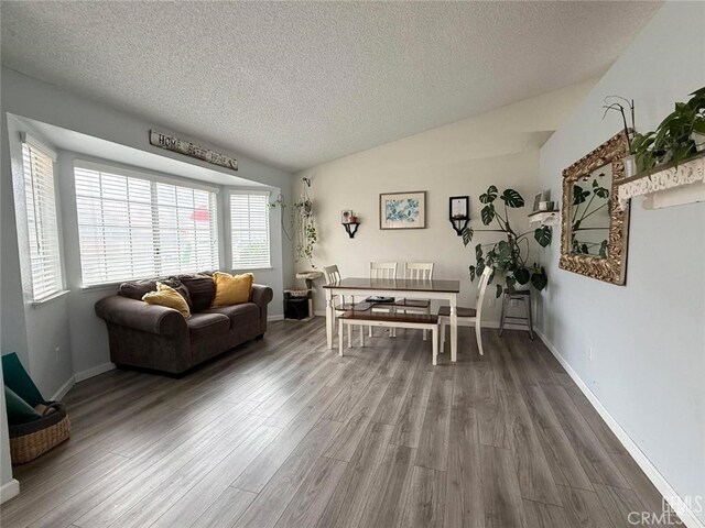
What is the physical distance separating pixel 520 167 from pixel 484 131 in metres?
0.71

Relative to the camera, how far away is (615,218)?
2107 mm

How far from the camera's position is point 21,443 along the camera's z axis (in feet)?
6.07

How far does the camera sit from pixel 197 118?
319cm

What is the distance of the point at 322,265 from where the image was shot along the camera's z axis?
217 inches

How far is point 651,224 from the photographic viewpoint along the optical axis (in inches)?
68.4

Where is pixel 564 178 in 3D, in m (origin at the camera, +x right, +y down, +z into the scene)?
(2.11, -0.85, 3.17)

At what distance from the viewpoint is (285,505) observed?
61.2 inches

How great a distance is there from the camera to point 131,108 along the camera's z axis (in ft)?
9.21

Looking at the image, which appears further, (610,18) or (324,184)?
(324,184)

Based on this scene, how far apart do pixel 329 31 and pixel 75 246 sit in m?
3.05

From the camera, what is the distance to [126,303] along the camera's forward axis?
3113 mm

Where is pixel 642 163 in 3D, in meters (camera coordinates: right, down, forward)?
(1.31, -0.46, 1.45)

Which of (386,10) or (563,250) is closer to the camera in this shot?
(386,10)

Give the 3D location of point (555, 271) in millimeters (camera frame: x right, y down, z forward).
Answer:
(2226, 78, 3496)

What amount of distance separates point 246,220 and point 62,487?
3877 mm

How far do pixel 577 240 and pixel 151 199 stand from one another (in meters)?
4.62

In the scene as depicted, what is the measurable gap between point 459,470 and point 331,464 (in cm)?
72

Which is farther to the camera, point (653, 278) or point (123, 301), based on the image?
point (123, 301)

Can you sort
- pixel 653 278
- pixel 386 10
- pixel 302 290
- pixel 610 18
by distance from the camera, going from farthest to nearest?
pixel 302 290
pixel 610 18
pixel 386 10
pixel 653 278

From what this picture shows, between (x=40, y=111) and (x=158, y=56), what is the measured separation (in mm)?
959

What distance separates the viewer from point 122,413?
2438 millimetres

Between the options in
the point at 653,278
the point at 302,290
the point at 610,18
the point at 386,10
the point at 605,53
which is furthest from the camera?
the point at 302,290
